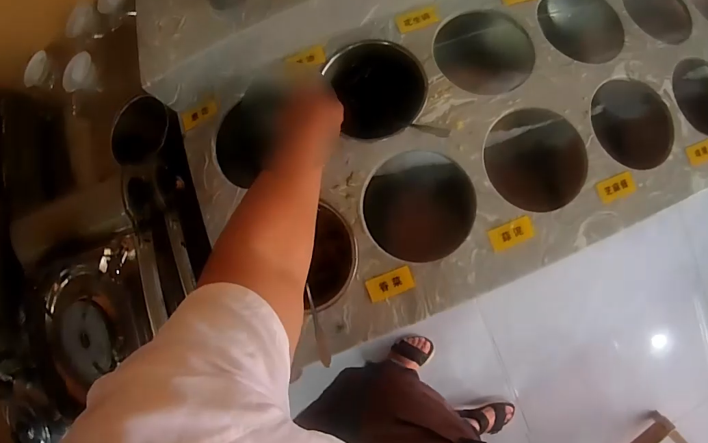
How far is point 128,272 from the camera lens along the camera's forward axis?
46.5cm

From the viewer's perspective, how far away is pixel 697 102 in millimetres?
638

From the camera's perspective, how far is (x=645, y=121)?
2.251 ft

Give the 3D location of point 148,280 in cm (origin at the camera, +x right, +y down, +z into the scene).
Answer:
(-25.6, 6.9, 47.3)

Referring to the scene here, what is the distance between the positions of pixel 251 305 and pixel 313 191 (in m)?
0.18

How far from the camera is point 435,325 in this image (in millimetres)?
1192

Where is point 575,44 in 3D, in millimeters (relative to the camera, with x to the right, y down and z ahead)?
(439, -373, 729)

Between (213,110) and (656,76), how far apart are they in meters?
0.68

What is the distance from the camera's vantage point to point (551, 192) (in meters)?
0.68

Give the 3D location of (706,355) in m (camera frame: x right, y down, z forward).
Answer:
(1.382, 0.546, 1.186)

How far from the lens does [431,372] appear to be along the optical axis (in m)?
1.18

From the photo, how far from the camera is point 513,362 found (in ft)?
3.87

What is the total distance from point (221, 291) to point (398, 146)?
356mm

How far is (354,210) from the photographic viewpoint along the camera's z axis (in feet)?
1.79

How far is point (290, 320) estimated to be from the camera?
310mm

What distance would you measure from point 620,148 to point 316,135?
2.105ft
